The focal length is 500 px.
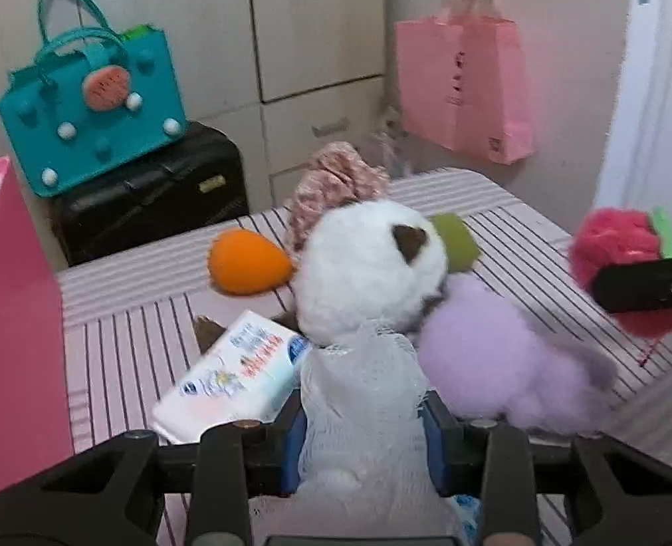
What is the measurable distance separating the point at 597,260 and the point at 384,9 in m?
1.112

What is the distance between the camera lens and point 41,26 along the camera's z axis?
695 millimetres

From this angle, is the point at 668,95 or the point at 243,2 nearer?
the point at 668,95

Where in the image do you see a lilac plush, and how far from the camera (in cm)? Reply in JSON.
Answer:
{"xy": [496, 362], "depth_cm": 21.6}

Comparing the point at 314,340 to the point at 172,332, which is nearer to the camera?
the point at 314,340

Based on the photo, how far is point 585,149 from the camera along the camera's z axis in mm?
751

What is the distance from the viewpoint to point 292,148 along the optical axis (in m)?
1.170

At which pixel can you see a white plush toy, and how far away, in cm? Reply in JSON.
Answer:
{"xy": [373, 275], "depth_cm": 23.4}

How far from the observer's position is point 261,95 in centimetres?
104.6

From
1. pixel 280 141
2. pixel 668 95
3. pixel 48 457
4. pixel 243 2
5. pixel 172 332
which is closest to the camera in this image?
pixel 48 457

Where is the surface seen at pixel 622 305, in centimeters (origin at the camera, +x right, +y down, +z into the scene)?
(10.0, 1.1, 15.3)

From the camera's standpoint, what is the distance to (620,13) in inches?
23.02

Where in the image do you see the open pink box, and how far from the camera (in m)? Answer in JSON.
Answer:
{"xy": [4, 355], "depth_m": 0.166}

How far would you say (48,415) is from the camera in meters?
0.199

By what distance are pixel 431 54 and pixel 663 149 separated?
491mm

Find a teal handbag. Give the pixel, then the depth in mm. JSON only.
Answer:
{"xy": [90, 102], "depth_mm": 665}

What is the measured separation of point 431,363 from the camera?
0.735 feet

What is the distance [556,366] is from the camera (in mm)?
211

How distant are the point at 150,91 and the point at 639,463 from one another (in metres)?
0.833

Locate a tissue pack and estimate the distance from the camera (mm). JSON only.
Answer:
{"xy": [230, 382], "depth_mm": 226}

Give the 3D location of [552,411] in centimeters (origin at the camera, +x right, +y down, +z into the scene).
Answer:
(9.8, 6.3, 20.4)

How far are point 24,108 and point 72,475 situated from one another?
74.8cm

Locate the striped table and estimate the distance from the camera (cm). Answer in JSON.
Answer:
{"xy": [123, 342], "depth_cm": 28.1}
